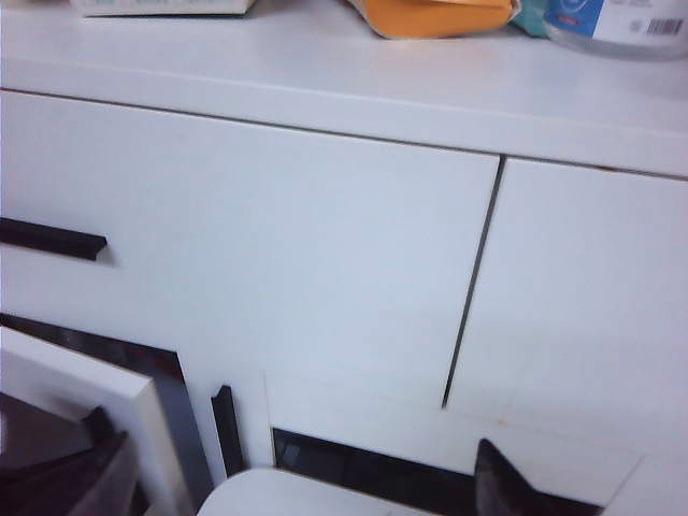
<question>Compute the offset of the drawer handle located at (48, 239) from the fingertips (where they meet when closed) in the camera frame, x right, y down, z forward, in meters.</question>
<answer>(-0.176, -0.048, 0.207)</answer>
